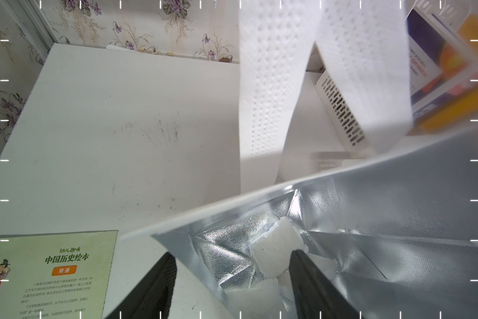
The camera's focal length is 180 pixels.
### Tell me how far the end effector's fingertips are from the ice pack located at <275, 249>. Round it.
0.25 m

